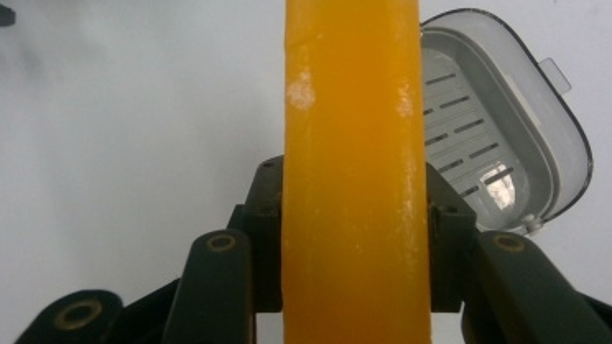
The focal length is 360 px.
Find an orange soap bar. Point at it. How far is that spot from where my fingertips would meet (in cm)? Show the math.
Where the fingertips would meet: pixel (340, 185), depth ≈ 11.2 cm
Orange soap bar: pixel (354, 242), depth ≈ 7.1 cm
Forward = object depth - fingertip depth = 7.1 - 11.2 = -4.1 cm
Right of the fingertips ≈ 0.0 cm
Down from the fingertips ≈ 0.9 cm
Straight-line distance = √(forward² + right² + down²) = √((-4.1)² + 0.0² + 0.9²) = 4.2 cm
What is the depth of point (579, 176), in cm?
17.2
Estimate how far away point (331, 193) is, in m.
0.073
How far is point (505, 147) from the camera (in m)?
0.207
